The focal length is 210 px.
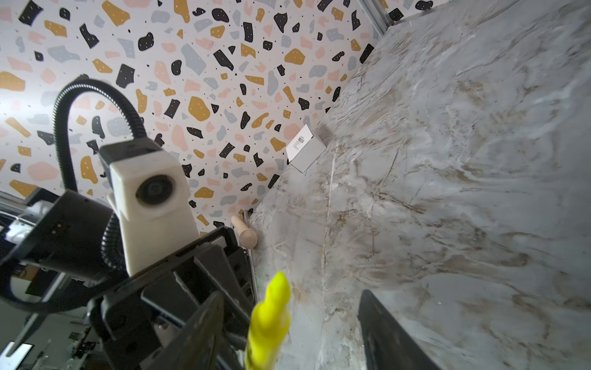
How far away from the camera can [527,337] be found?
0.535 feet

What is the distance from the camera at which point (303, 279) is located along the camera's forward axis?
37.3cm

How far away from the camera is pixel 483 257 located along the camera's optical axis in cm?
20.5

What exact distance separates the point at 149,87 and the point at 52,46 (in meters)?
0.202

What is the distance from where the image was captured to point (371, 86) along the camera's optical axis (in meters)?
0.514

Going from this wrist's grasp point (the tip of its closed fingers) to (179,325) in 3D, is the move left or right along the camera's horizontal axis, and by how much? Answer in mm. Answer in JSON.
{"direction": "left", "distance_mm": 62}

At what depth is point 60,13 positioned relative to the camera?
473 millimetres

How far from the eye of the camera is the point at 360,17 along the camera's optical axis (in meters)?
0.627

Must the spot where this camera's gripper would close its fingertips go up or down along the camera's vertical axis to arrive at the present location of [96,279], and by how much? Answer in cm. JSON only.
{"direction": "down", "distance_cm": 2.5}

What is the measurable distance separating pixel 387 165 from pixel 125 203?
0.353 metres

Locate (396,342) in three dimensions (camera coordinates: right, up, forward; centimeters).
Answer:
(3.3, -4.7, 6.6)

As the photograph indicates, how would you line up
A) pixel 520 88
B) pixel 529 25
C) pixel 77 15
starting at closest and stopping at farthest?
pixel 520 88 → pixel 529 25 → pixel 77 15

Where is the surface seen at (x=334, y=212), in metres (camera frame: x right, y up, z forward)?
(0.083, -0.052, 0.396)

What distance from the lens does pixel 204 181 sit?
69.0 cm

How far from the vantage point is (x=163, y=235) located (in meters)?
0.146

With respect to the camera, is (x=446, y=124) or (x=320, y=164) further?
(x=320, y=164)

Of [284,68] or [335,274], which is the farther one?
[284,68]

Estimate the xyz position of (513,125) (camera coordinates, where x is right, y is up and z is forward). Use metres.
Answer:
(0.259, 0.063, 0.241)

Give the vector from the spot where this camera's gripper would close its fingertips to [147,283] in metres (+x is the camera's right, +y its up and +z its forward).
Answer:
(-0.090, -0.007, 0.034)

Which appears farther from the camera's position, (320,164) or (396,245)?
(320,164)

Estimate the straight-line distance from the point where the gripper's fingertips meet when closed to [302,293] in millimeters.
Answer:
293

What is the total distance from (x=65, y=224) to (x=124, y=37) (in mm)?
568

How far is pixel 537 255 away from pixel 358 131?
34.0cm

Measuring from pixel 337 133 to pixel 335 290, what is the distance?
34.9 cm

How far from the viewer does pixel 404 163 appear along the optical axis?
13.03 inches

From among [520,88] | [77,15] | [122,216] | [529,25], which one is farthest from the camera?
[77,15]

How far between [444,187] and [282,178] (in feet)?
1.469
